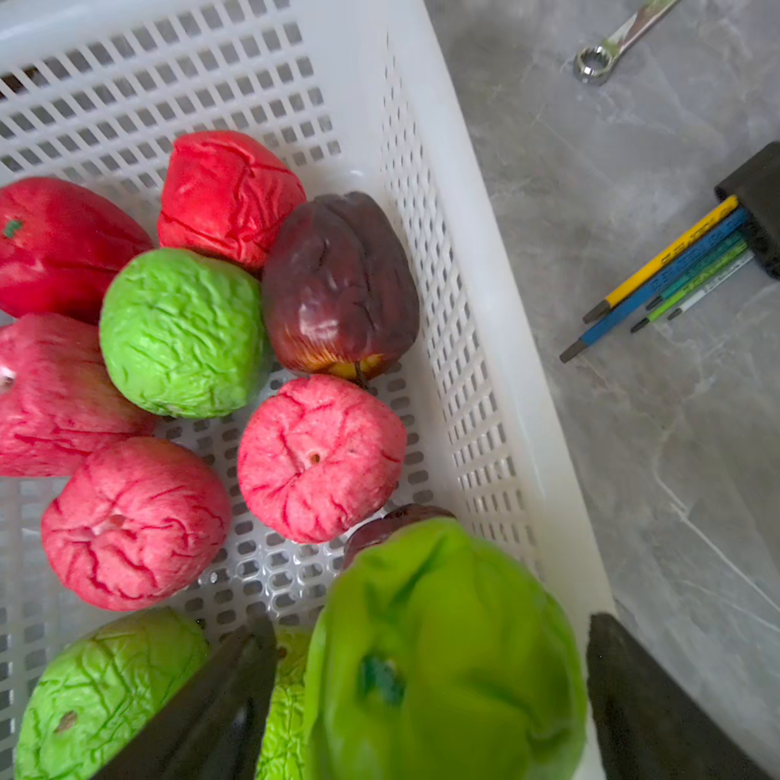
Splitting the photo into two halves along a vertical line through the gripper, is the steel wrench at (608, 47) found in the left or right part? Right.
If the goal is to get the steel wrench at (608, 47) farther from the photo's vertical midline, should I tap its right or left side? Left.
